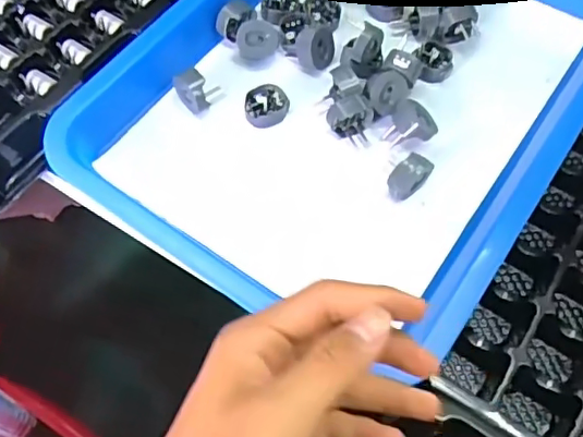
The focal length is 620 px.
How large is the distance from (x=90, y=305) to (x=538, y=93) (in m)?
0.833

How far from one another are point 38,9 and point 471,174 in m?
0.315

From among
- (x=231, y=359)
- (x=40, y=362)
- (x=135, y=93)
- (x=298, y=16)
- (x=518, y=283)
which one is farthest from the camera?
(x=40, y=362)

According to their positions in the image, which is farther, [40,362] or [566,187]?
[40,362]

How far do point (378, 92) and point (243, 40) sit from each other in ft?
0.326

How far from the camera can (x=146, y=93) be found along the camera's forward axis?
409 mm

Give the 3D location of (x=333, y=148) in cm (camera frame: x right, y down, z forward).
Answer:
(2.8, -4.6, 40.6)

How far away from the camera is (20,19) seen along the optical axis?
0.420 meters

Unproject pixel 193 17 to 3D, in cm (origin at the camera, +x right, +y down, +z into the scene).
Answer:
(-6.7, -13.6, 41.8)

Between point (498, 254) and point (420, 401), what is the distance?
0.113 metres

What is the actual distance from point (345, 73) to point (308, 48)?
0.031 meters

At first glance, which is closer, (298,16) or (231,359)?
(231,359)

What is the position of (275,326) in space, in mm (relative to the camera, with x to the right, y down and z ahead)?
(-7, 44, 250)

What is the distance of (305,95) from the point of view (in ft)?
1.381

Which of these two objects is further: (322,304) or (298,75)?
(298,75)

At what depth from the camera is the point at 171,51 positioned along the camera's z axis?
16.31 inches

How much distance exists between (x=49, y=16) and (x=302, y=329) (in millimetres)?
305

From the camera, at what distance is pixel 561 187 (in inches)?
15.74

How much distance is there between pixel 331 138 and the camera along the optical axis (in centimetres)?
40.7

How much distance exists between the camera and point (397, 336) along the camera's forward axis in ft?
0.858

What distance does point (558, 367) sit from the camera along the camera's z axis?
1.125 feet

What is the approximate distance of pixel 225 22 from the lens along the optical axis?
42.6 cm

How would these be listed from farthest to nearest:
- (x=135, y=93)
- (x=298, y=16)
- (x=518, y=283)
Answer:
1. (x=298, y=16)
2. (x=135, y=93)
3. (x=518, y=283)
